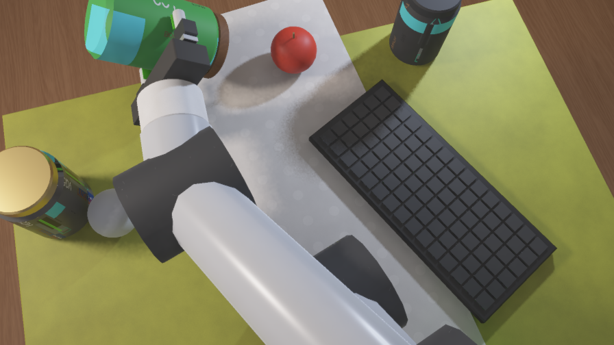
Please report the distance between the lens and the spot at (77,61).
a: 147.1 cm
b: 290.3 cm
a
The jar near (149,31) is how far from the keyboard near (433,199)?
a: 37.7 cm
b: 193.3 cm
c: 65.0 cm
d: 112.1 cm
a
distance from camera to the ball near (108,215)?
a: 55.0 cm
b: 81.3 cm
a
